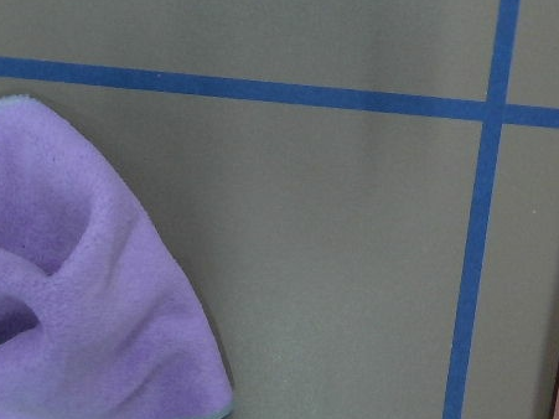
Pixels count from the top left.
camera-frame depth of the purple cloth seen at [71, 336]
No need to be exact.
0.22 meters.
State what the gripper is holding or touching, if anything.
No gripper is clearly visible, and nothing is seen being held.
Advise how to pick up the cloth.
Pinch a raised fold and lift gently.
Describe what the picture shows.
A rumpled purple cloth lies on a grey surface marked with crossing blue lines, with part of a brownish object at the right edge.
